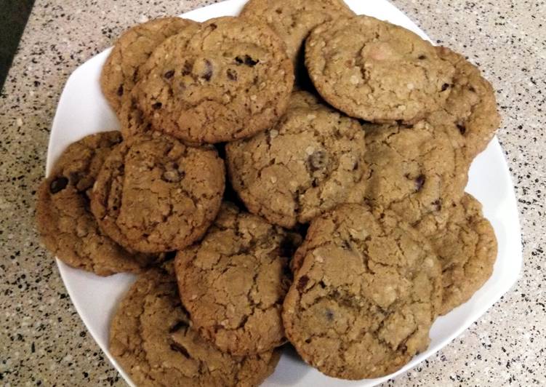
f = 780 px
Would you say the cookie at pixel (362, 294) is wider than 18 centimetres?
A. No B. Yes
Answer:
A
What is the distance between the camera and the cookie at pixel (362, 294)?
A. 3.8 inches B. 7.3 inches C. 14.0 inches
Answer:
C
